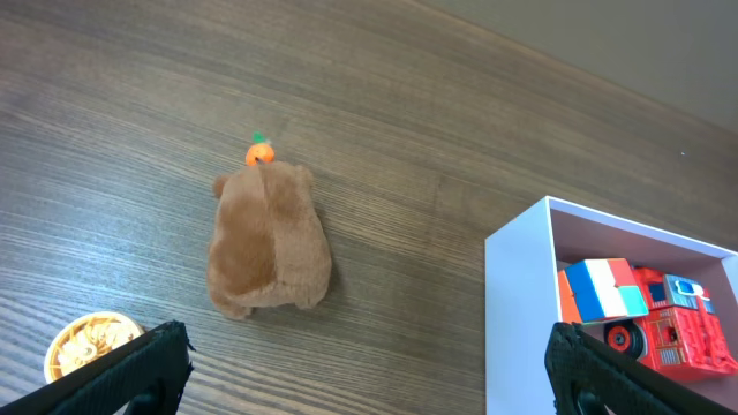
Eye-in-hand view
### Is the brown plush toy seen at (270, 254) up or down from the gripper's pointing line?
Down.

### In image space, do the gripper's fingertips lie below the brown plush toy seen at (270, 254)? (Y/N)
Y.

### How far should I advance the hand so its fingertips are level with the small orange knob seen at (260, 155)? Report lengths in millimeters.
201mm.

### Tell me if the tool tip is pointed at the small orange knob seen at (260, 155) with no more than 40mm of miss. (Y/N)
N.

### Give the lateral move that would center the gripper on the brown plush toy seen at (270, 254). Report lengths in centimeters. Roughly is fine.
Left by 6cm.

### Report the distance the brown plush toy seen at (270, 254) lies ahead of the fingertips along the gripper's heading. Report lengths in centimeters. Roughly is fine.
11cm.

